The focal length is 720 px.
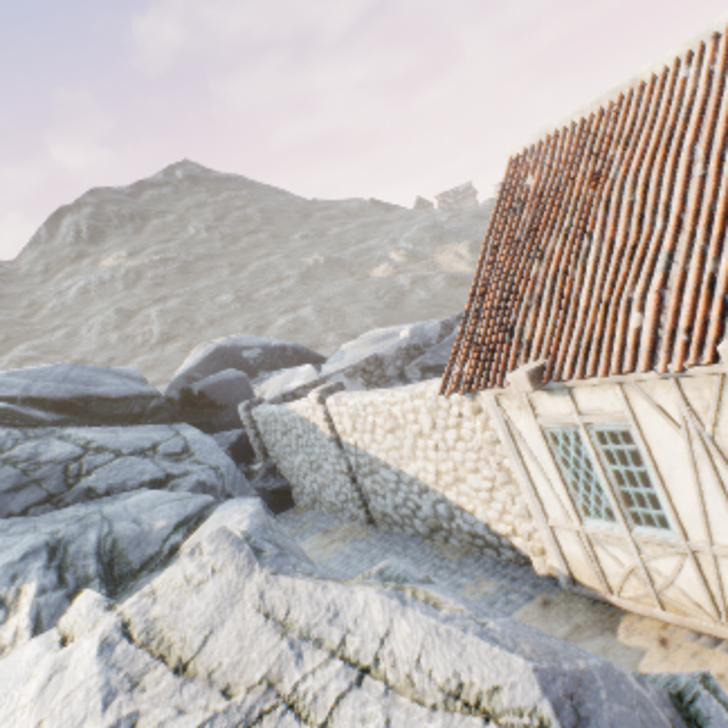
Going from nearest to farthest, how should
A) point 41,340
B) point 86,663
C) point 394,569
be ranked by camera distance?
point 86,663 < point 394,569 < point 41,340

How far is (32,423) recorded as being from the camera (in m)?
19.3

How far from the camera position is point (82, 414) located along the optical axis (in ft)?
68.2

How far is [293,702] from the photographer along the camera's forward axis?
3575 millimetres

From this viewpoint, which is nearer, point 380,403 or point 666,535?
point 666,535

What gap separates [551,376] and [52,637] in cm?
586

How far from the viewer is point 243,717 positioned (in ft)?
11.7

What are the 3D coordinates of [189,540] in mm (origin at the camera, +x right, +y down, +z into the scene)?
(-2832, 2785, 11710)

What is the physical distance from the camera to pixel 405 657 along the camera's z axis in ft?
11.7

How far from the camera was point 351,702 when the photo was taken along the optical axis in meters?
3.43

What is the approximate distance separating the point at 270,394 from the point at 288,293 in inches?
2003

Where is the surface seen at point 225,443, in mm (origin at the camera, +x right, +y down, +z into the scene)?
(-4206, 2318, 21666)

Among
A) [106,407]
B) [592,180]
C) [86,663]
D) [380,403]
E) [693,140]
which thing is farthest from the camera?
[106,407]

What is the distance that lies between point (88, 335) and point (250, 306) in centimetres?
1790

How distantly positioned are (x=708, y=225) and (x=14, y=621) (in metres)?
9.86

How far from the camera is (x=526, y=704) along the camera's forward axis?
3.00 m

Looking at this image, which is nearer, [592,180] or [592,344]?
[592,344]

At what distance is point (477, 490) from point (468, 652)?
852cm

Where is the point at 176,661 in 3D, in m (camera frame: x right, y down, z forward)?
(-1.09, 1.68, 4.24)

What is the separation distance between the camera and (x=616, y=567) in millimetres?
9075

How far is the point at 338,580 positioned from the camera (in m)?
4.51

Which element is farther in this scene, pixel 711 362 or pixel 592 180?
pixel 592 180

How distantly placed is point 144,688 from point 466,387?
674 cm
